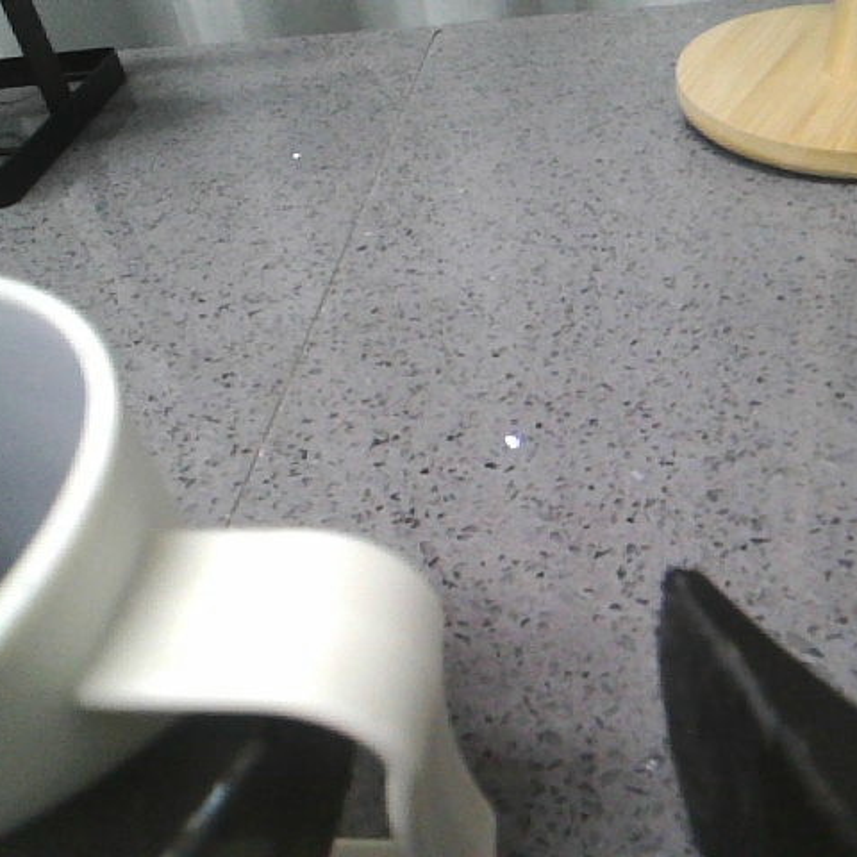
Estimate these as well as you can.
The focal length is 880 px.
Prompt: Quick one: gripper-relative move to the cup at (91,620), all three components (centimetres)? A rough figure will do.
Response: left by 3 / up by 3 / back by 4

